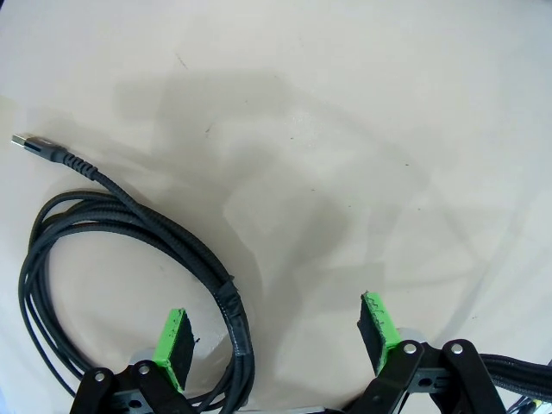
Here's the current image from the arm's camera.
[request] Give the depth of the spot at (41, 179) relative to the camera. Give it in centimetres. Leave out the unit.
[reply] 13.0
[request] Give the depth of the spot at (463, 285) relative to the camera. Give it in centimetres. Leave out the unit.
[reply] 17.8
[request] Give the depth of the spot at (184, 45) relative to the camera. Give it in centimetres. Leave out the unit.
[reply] 11.6
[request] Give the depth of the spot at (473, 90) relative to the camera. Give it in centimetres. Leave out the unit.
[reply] 13.2
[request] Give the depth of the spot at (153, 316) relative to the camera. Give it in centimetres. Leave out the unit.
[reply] 16.6
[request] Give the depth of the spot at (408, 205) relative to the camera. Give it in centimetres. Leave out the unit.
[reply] 15.3
